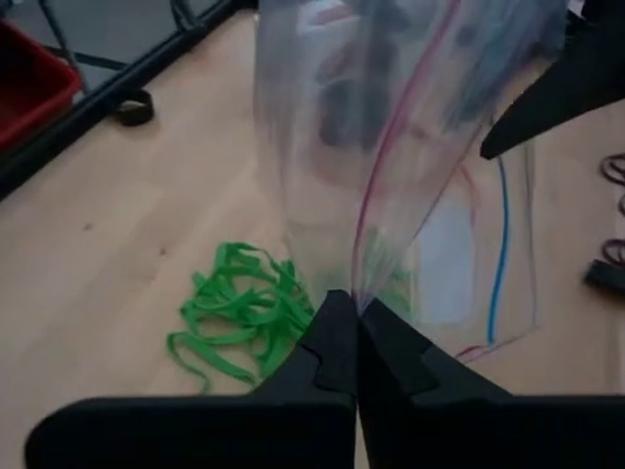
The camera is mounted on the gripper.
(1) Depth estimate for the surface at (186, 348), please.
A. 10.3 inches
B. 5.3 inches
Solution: A
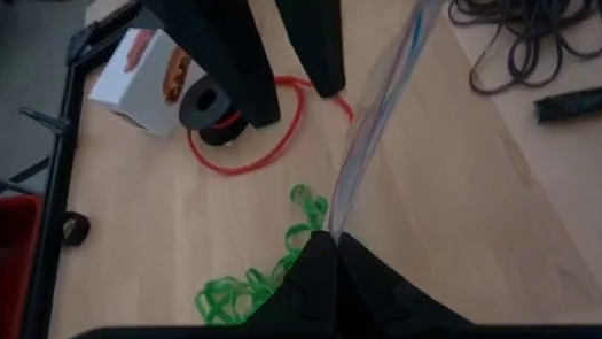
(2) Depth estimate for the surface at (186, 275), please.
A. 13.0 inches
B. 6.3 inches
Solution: A
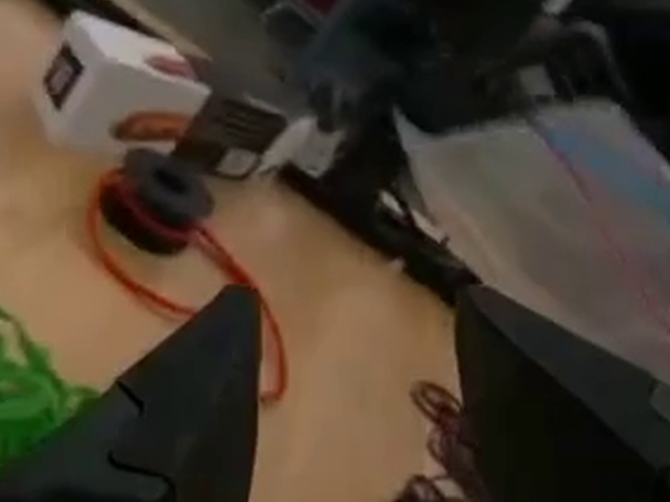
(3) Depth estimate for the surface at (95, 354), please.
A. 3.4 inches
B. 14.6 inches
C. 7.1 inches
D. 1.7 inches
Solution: B
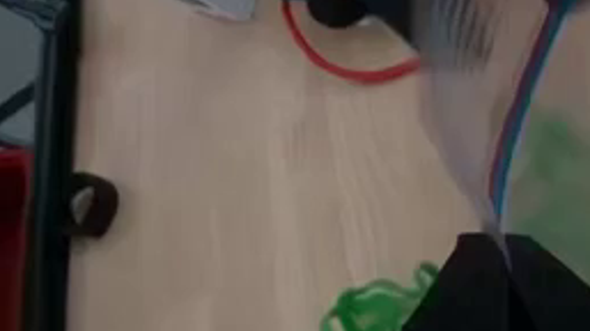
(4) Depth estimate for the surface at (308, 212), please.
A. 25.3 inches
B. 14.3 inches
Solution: B
